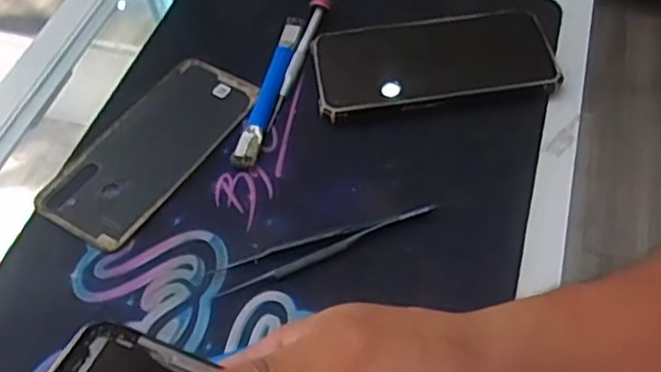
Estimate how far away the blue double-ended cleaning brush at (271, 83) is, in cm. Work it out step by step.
Opposite edges: (300, 18), (239, 167)
Actual size across the view ≈ 11.0 cm
Size in the image = √((300 - 239)² + (167 - 18)²) = 161 px
Focal length ≈ 680 px
Depth = focal length · actual size / size in the image = 680 · 11.0 / 161 = 46.5 cm
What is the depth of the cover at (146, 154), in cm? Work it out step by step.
Opposite edges: (66, 231), (226, 71)
Actual size across the view ≈ 14.9 cm
Size in the image = √((226 - 66)² + (231 - 71)²) = 226 px
Depth = focal length · actual size / size in the image = 680 · 14.9 / 226 = 44.8 cm
